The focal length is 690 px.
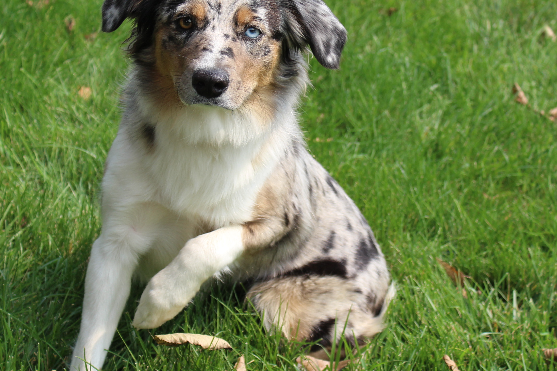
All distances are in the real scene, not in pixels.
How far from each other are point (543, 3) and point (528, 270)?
10.3 feet

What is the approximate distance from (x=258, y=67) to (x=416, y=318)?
127 centimetres

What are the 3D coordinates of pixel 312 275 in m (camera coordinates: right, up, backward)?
(0.14, -0.37, -2.88)

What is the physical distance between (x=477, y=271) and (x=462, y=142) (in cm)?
102

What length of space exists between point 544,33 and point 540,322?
10.2 ft

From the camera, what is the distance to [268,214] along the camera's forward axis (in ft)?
8.80

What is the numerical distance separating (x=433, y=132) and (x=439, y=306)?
58.1 inches

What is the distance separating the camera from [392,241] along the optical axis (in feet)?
11.2

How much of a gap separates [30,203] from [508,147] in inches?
106

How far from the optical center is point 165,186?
2.58 meters

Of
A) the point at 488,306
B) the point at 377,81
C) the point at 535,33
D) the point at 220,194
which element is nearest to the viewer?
the point at 220,194

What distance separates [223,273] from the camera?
285 centimetres

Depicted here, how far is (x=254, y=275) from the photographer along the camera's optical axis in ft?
9.50

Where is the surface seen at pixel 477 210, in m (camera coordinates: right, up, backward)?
(1.05, -0.13, -3.62)

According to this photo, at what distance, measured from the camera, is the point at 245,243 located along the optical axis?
2605 millimetres

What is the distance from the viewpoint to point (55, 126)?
374 cm

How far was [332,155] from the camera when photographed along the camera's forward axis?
389 centimetres

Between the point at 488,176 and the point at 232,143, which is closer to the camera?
the point at 232,143

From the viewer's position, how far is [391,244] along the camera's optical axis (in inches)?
133

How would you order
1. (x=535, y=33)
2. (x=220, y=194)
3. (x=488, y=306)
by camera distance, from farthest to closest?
(x=535, y=33) → (x=488, y=306) → (x=220, y=194)

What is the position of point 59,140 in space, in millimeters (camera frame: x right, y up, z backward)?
(-1158, 243, -3699)

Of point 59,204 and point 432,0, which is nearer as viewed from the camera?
point 59,204

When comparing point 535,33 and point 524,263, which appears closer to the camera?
point 524,263
